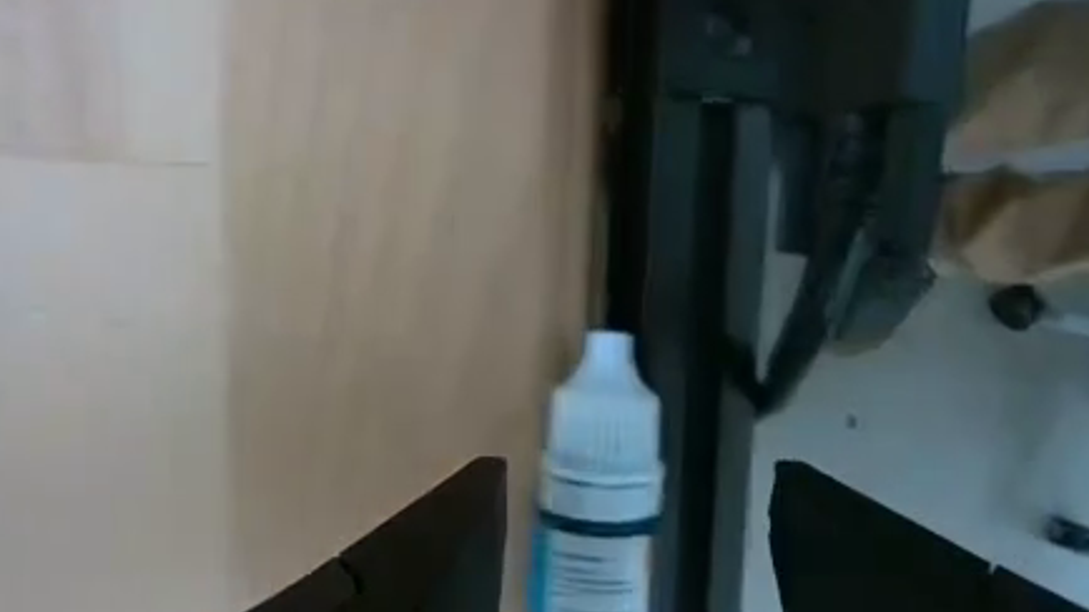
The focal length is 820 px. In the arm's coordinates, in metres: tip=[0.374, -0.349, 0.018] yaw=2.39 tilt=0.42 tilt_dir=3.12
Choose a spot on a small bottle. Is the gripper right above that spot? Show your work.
Small bottle: pixel (598, 497)
Spot straight below the gripper: (626, 489)
Error right in the picture ≈ -0.004 m
Error up in the picture ≈ -0.001 m
Picture right, in the arm's axes = (cos(yaw), sin(yaw)) = (cos(2.39), sin(2.39)) = (-0.731, 0.683)
Picture up, in the arm's axes = (-sin(yaw), cos(yaw)) = (-0.683, -0.731)
Move = error right * picture right + error up * picture up = -0.004 * (-0.731, 0.683) + (-0.001) * (-0.683, -0.731) = (0.004, -0.002) m
New position = tip + move = (0.374, -0.349) + (0.004, -0.002) = (0.378, -0.351) m
Distance to move = sqrt(0.004^2 + (-0.002)^2) = 0.004 m
Lined up (within 0.02 m)? 0.004 < 0.02, so yes
